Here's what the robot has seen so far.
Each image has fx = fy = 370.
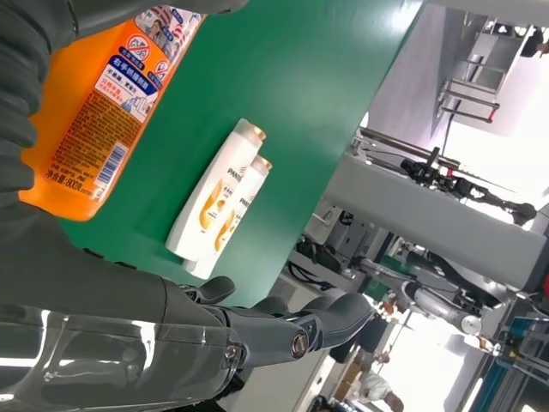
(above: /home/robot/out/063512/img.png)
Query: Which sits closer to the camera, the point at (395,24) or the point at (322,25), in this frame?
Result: point at (322,25)
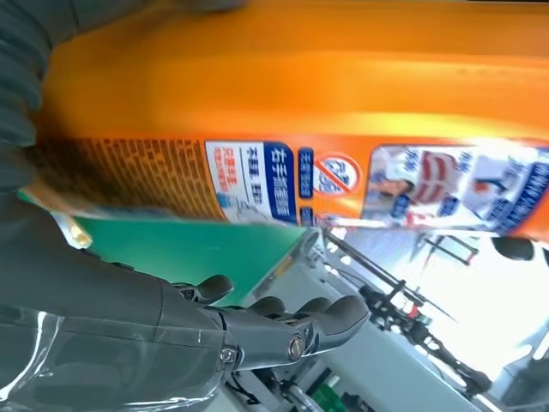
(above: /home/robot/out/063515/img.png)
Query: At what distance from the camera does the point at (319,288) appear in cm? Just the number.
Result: 167.6
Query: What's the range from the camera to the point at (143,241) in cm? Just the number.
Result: 45.8
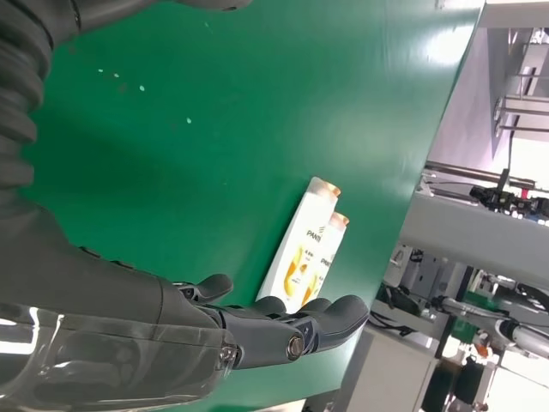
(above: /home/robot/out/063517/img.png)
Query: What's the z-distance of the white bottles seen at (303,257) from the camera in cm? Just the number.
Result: 45.1
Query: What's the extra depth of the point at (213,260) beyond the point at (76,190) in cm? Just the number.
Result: 12.5
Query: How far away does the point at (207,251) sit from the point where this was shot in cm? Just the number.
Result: 36.3
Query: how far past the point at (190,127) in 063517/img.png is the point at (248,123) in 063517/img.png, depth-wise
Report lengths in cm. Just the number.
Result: 5.5
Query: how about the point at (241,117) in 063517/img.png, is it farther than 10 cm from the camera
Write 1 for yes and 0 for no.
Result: 1
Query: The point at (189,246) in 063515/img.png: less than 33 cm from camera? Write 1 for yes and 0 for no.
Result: 0
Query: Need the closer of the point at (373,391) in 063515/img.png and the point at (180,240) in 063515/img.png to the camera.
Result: point at (180,240) in 063515/img.png
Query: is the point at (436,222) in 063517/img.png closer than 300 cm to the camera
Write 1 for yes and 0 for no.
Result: 1
